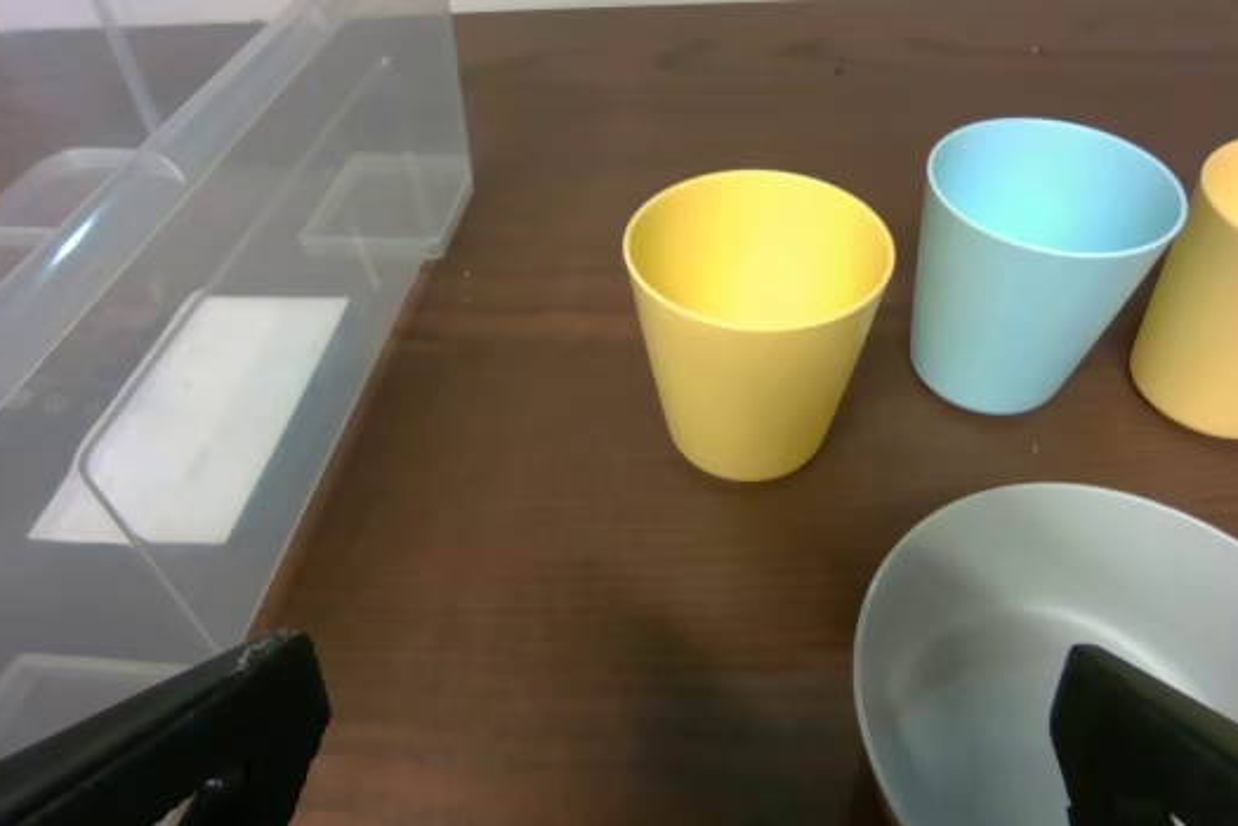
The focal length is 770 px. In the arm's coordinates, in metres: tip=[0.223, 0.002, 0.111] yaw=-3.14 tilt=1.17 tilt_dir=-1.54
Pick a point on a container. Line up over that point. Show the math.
Container: at (199, 178)
Where the gripper would land: below the picture
Gap right in the picture ≈ -0.106 m
Gap up in the picture ≈ 0.114 m
Picture right, in the arm's axes = (cos(yaw), sin(yaw)) = (cos(-3.14), sin(-3.14)) = (-1.000, -0.002)
Picture up, in the arm's axes = (-sin(yaw), cos(yaw)) = (0.002, -1.000)
Move = gap right * picture right + gap up * picture up = -0.106 * (-1.000, -0.002) + 0.114 * (0.002, -1.000) = (0.106, -0.114) m
Target = tip + move = (0.223, 0.002) + (0.106, -0.114) = (0.329, -0.112) m
Distance to move = sqrt(0.106^2 + (-0.114)^2) = 0.156 m
Lined up already (within 0.02 m)? 0.156 >= 0.02, so no
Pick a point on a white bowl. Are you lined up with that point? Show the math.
White bowl: at (1043, 567)
Where the gripper would land: below the picture
Gap right in the picture ≈ 0.098 m
Gap up in the picture ≈ 0.078 m
Picture right, in the arm's axes = (cos(yaw), sin(yaw)) = (cos(-3.14), sin(-3.14)) = (-1.000, -0.002)
Picture up, in the arm's axes = (-sin(yaw), cos(yaw)) = (0.002, -1.000)
Move = gap right * picture right + gap up * picture up = 0.098 * (-1.000, -0.002) + 0.078 * (0.002, -1.000) = (-0.098, -0.078) m
Target = tip + move = (0.223, 0.002) + (-0.098, -0.078) = (0.125, -0.076) m
Distance to move = sqrt((-0.098)^2 + (-0.078)^2) = 0.125 m
Lined up (within 0.02 m)? 0.125 >= 0.02, so no
